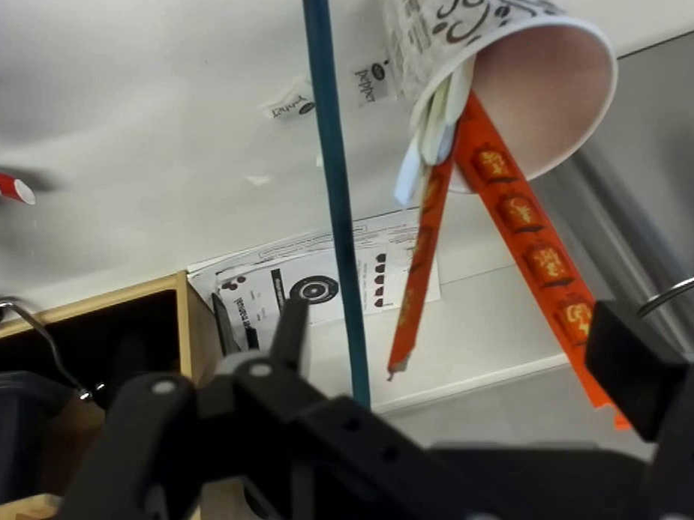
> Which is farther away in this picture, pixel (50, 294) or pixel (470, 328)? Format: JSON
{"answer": "pixel (470, 328)"}
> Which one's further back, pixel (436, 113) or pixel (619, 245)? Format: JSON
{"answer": "pixel (619, 245)"}
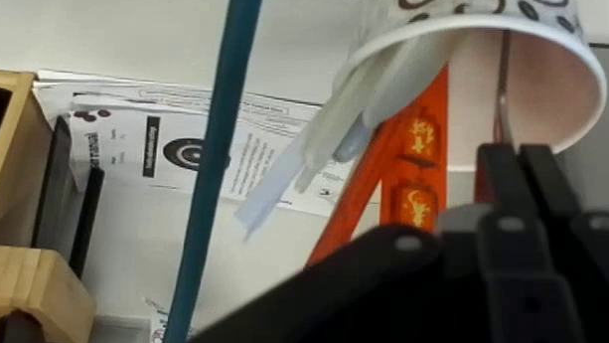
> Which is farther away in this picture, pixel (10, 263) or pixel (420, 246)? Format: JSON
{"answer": "pixel (10, 263)"}
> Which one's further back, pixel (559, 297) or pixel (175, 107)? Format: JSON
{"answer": "pixel (175, 107)"}
